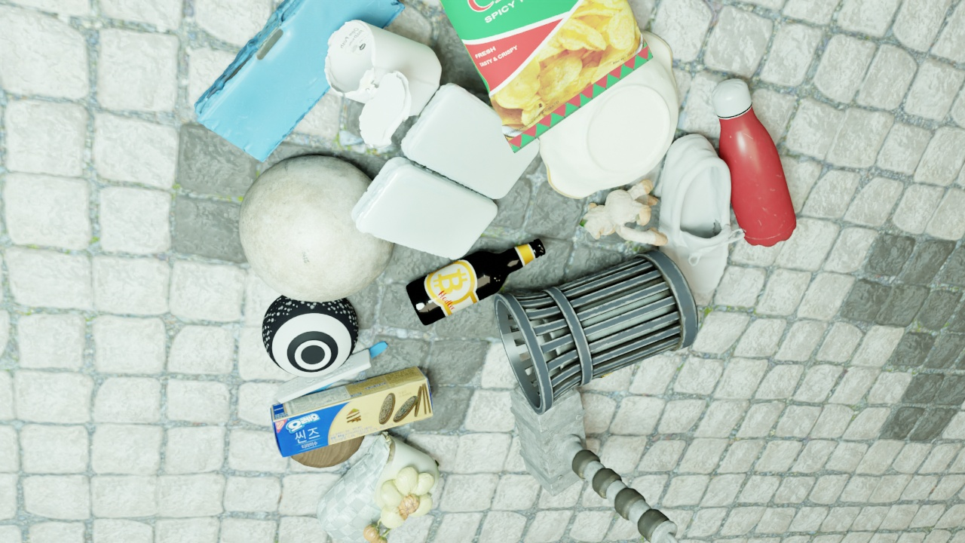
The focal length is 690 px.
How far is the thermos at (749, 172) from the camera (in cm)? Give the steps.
Opposite edges: (727, 79), (773, 245)
Physical size parallel to the image plane ~ 22.4 cm
Size in the image = sqrt((773 - 727)**2 + (245 - 79)**2) = 172 px
Distance from the camera = focal length * physical size / size in the image = 690 * 22.4 / 172 = 89.9 cm
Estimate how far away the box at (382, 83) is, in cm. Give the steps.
Opposite edges: (333, 32), (418, 114)
Physical size parallel to the image plane ~ 11.7 cm
Size in the image = sqrt((418 - 333)**2 + (114 - 32)**2) = 118 px
Distance from the camera = focal length * physical size / size in the image = 690 * 11.7 / 118 = 68.4 cm
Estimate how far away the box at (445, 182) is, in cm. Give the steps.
Opposite edges: (484, 102), (384, 240)
Physical size parallel to the image plane ~ 19.2 cm
Size in the image = sqrt((484 - 384)**2 + (240 - 102)**2) = 170 px
Distance from the camera = focal length * physical size / size in the image = 690 * 19.2 / 170 = 77.9 cm
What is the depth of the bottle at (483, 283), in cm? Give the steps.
Opposite edges: (412, 306), (543, 244)
Physical size parallel to the image plane ~ 18.5 cm
Size in the image = sqrt((543 - 412)**2 + (306 - 244)**2) = 145 px
Distance from the camera = focal length * physical size / size in the image = 690 * 18.5 / 145 = 88.0 cm
